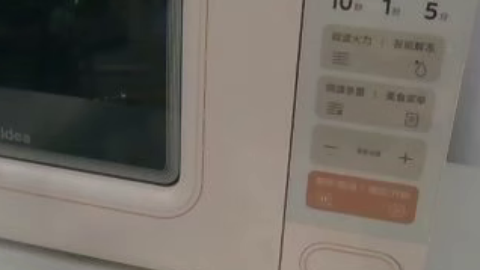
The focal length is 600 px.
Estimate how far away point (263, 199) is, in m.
0.33
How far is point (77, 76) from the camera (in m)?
0.34
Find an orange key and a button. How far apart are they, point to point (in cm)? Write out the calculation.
Orange key: at (361, 198), depth ≈ 31.9 cm
Button: at (350, 266), depth ≈ 33.6 cm
Offset across the image ≈ 4.0 cm
Depth offset = 33.6 - 31.9 = 1.7 cm
Distance = √(offset across the image² + depth offset²) = √(4.0² + 1.7²) = 4.3 cm
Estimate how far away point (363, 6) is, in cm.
28.3
